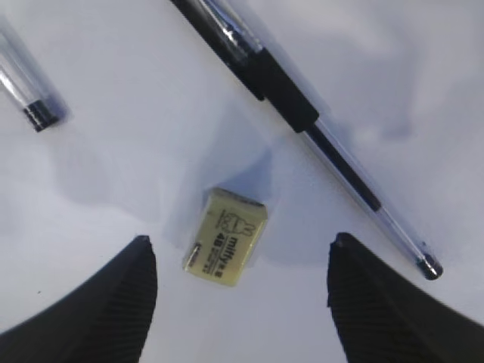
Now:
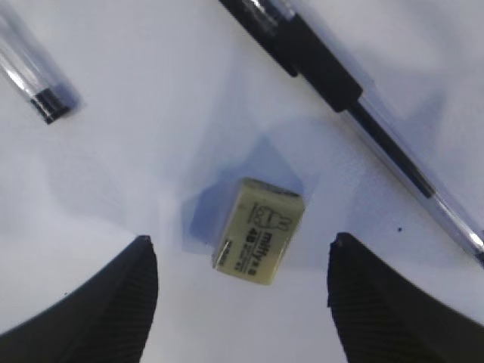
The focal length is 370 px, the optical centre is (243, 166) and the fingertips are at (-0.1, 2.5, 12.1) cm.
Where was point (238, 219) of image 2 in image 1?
[207, 224]
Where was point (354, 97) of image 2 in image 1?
[311, 120]
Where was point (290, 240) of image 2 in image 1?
[254, 245]
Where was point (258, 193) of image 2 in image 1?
[226, 201]
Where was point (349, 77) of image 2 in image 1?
[308, 103]
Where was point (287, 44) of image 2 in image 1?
[256, 73]
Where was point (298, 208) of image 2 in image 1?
[262, 216]
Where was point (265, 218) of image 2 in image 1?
[232, 224]
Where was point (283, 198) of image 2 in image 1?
[249, 207]
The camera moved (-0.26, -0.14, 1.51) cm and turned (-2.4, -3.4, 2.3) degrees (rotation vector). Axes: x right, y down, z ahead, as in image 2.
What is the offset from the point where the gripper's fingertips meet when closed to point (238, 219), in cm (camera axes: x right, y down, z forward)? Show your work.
Match in image 1: (207, 224)
Lens distortion: small
Without the rotation = (207, 224) rotated by (2.4, 3.4, -2.3) degrees = (231, 209)
Shift in y = 209 - 219 = -10 px
Pixels from centre = 209 - 166 = 43 px
Depth = (focal length * move down - pixels from centre * move ahead) / shift = (370 * (-0.14) - 43 * 1.51) / (-10) = (-51.8 - 64.93) / (-10) = -116.73 / (-10) = 11.7 cm
Right of the camera = (x - centre x) * depth / focal length = (238 - 243) * 11.7 / 370 = -0.2 cm
Down from the camera = (y - centre y) * depth / focal length = (219 - 166) * 11.7 / 370 = 1.7 cm
Offset = (right, down, depth) - fingertips = (-0.2, 1.7, 11.7) - (-0.1, 2.5, 12.1) = (-0.1, -0.8, -0.4) cm
Between the fingers? yes
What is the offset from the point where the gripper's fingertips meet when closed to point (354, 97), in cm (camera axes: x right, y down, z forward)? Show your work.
Match in image 1: (311, 120)
Lens distortion: small
Without the rotation = (311, 120) rotated by (2.4, 3.4, -2.3) degrees = (332, 100)
Shift in x = 332 - 354 = -22 px
Pixels from centre = 332 - 243 = 89 px
Depth = (focal length * move right - pixels from centre * move ahead) / shift = (370 * (-0.26) - 89 * 1.51) / (-22) = (-96.2 - 134.39) / (-22) = -230.59 / (-22) = 10.5 cm
Right of the camera = (x - centre x) * depth / focal length = (354 - 243) * 10.5 / 370 = 3.1 cm
Down from the camera = (y - centre y) * depth / focal length = (97 - 166) * 10.5 / 370 = -2.0 cm
Offset = (right, down, depth) - fingertips = (3.1, -2.0, 10.5) - (-0.1, 2.5, 12.1) = (3.2, -4.5, -1.6) cm
Between the fingers? no
